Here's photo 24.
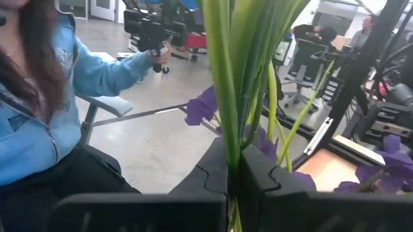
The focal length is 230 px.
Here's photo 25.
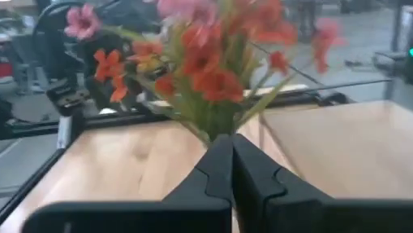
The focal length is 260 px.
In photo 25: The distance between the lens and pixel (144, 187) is 512 millimeters.
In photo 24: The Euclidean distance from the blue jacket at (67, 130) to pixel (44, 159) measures 95 millimeters.
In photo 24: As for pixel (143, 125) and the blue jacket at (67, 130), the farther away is pixel (143, 125).
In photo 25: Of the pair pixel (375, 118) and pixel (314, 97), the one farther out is pixel (314, 97).
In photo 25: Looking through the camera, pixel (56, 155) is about 673 millimeters away.
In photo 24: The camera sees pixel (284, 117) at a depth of 900 millimeters.
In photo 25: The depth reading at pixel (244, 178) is 81 millimeters.
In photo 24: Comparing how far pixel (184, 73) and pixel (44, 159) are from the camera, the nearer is pixel (44, 159).
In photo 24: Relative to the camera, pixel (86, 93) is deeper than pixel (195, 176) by 706 millimeters.
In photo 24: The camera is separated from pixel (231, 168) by 87 millimeters.
